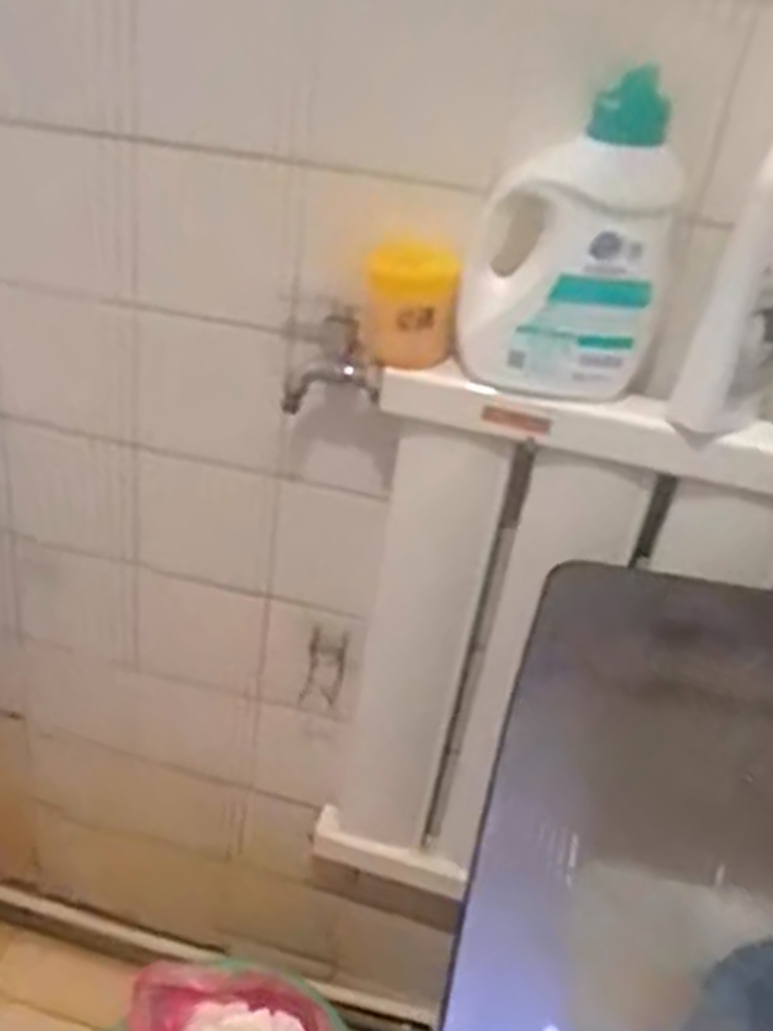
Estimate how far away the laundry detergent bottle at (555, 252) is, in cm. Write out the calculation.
Opposite edges: (632, 67), (561, 398)
Real span ~ 25.4 cm
Span in pixels = sqrt((632 - 561)**2 + (398 - 67)**2) = 339 px
Focal length ~ 1060 px
Depth = focal length * real span / span in pixels = 1060 * 25.4 / 339 = 79.4 cm
